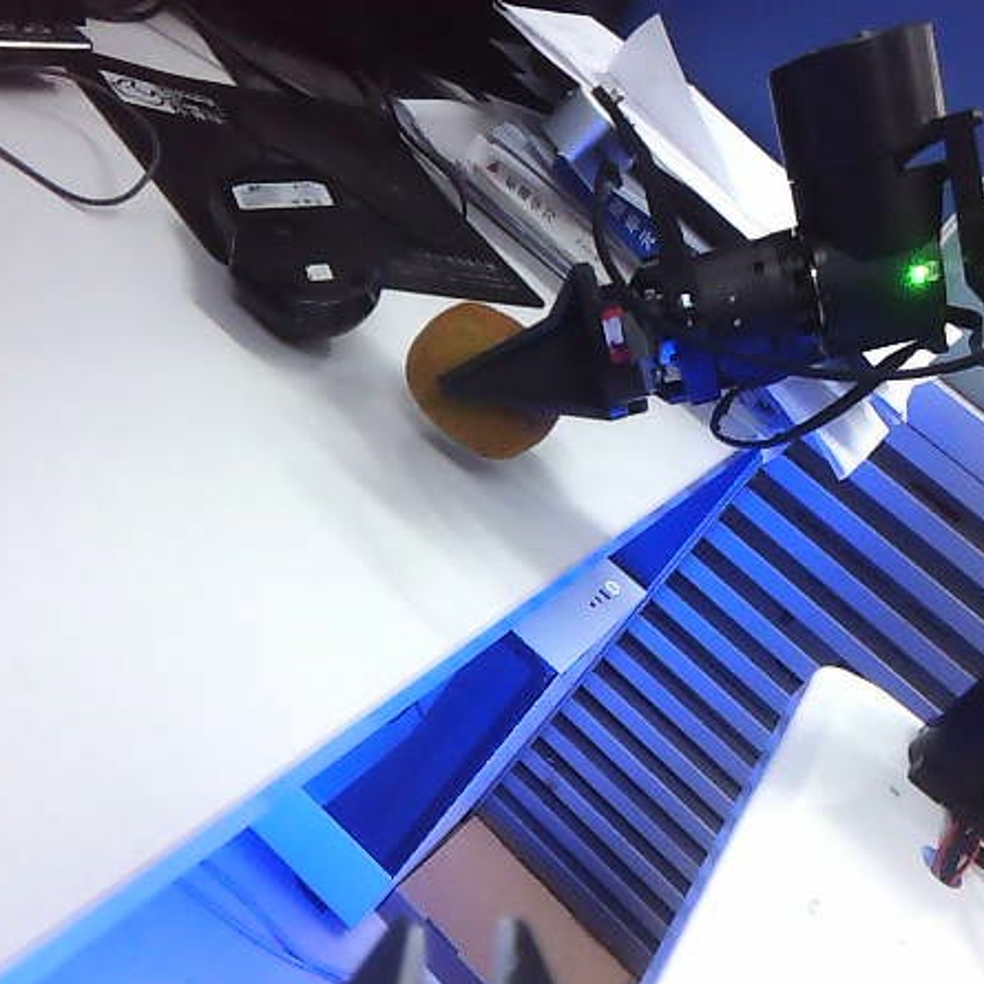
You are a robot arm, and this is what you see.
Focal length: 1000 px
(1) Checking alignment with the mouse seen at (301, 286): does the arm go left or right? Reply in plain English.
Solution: With the gripper as reference, the mouse seen at (301, 286) sits to the left.
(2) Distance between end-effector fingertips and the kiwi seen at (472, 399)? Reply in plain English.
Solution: The kiwi seen at (472, 399) is located 33.4 cm from the end effector's fingertips.
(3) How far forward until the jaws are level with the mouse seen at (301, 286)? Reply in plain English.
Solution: The approach-axis offset between the TCP and the mouse seen at (301, 286) is 36.8 cm.
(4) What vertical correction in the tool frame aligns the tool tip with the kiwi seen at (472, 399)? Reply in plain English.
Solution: For the arm to point straight at the kiwi seen at (472, 399), its up/down shift in the gripper frame is 7.3 cm down.
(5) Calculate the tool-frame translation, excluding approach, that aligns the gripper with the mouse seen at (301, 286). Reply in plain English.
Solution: The sideways and vertical offset from the gripper's axis to the mouse seen at (301, 286) is 10.6 cm to the left and 3.8 cm down.
